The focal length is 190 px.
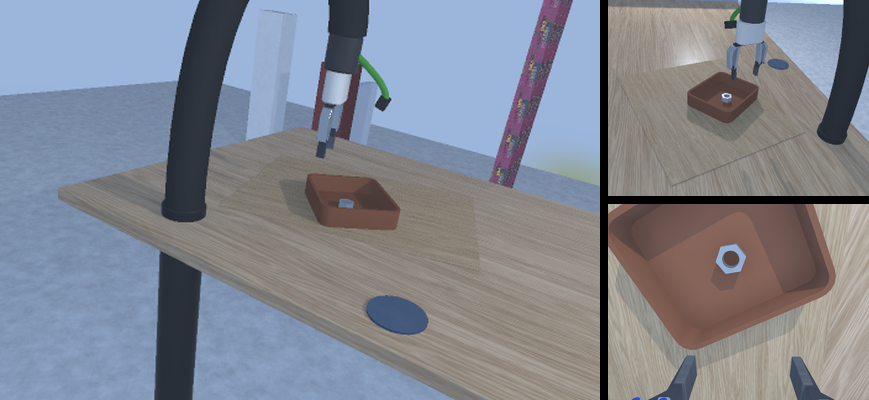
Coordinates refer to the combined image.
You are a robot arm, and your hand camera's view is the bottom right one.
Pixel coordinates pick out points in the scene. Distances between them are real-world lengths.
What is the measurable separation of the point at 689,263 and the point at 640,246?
0.064 m

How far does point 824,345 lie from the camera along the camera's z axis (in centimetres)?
28.4

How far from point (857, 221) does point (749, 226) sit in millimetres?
128

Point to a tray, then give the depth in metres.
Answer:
[692, 275], 0.250 metres

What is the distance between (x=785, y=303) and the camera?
0.730 feet

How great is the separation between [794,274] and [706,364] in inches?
7.70

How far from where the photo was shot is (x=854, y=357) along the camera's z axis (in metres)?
0.293

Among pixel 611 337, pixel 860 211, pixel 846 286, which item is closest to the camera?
pixel 860 211

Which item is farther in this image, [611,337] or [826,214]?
[611,337]

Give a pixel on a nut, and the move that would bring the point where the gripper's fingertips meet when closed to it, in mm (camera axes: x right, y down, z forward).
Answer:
[725,265], offset (-19, -94, 82)

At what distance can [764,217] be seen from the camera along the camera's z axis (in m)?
0.221

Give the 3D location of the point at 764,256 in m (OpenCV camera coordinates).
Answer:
(0.033, -0.058, 0.237)

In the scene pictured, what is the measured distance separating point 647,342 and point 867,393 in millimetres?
372

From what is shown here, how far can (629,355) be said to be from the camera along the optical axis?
0.304 m

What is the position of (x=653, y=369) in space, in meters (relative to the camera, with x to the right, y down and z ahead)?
(-0.141, 0.113, 0.313)

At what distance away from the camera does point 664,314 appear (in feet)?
0.754

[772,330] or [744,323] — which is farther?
[772,330]

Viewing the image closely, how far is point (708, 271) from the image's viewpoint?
0.247 m

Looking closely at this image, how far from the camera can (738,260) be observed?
9.46 inches
